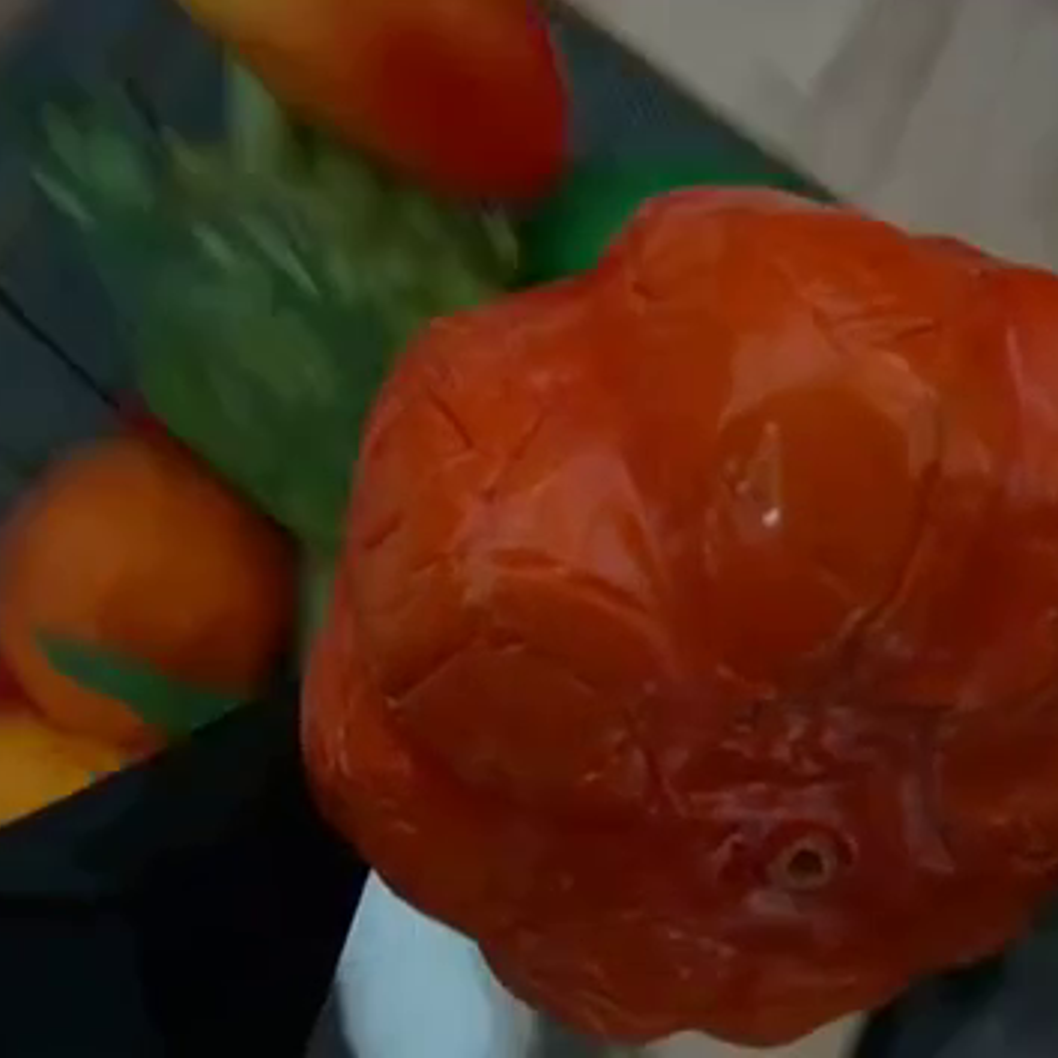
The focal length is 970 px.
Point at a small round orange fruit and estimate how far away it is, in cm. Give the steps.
Position in the image: (138, 566)
Endpoints: (42, 709), (229, 487)
Apparent span = √((229 - 42)² + (709 - 487)²) = 290 px
True span ≈ 7.1 cm
Distance from the camera = focal length · true span / apparent span = 970 · 7.1 / 290 = 23.7 cm
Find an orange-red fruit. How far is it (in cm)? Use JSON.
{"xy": [757, 664], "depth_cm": 6.4}
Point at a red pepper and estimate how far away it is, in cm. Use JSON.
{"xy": [404, 61], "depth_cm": 20.6}
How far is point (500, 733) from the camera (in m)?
0.067
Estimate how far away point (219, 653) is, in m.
0.238
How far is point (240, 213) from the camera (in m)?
0.202
